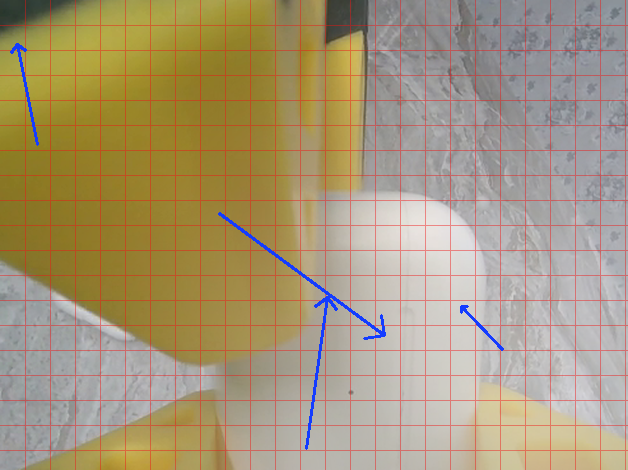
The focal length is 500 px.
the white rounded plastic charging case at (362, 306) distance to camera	7.2 cm
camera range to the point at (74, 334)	29.2 cm
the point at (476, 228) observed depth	49.8 cm
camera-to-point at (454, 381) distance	7.4 cm
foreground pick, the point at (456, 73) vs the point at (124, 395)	the point at (124, 395)
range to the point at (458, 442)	7.0 cm
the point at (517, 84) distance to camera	68.3 cm
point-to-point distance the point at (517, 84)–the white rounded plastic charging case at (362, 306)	70.9 cm
